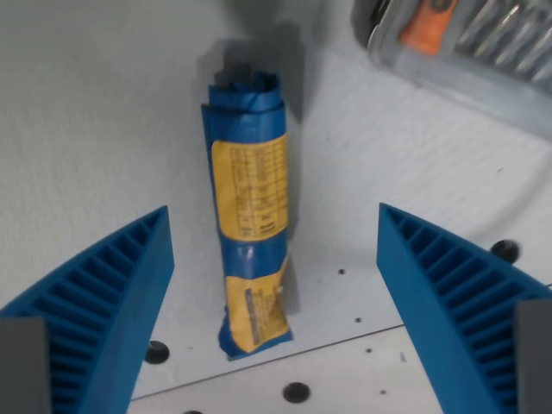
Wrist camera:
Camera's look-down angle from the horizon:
64°
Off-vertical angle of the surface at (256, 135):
89°
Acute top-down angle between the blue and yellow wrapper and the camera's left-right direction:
88°
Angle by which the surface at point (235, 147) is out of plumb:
57°
